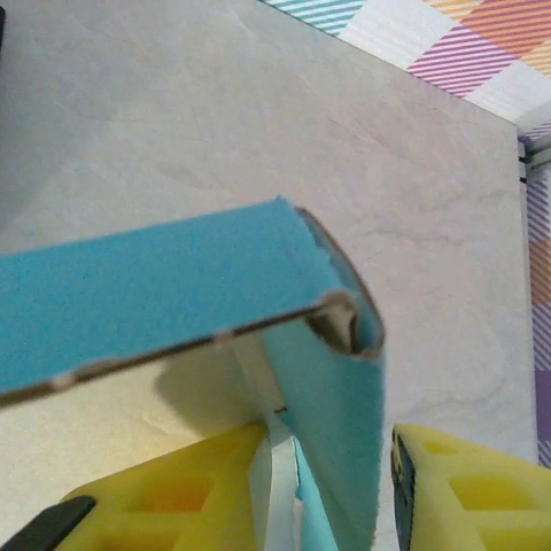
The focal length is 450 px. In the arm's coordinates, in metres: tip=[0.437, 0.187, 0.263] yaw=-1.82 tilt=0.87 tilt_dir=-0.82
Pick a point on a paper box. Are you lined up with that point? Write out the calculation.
Paper box: pixel (297, 287)
Where the gripper would land if it went straight down: (129, 409)
Error right in the picture: about -0.031 m, ignoring height (the point only appears right of the landing spot because of the viewpoint)
Error up in the picture: about 0.023 m
Picture right, in the arm's axes = (cos(yaw), sin(yaw)) = (cos(-1.82), sin(-1.82)) = (-0.247, -0.969)
Picture up, in the arm's axes = (-sin(yaw), cos(yaw)) = (0.969, -0.247)
Move = error right * picture right + error up * picture up = -0.031 * (-0.247, -0.969) + 0.023 * (0.969, -0.247) = (0.030, 0.024) m
Goal = tip + move = (0.437, 0.187) + (0.030, 0.024) = (0.467, 0.211) m
Distance to move = sqrt(0.030^2 + 0.024^2) = 0.038 m
Lined up (within 0.02 m)? 0.038 >= 0.02, so no
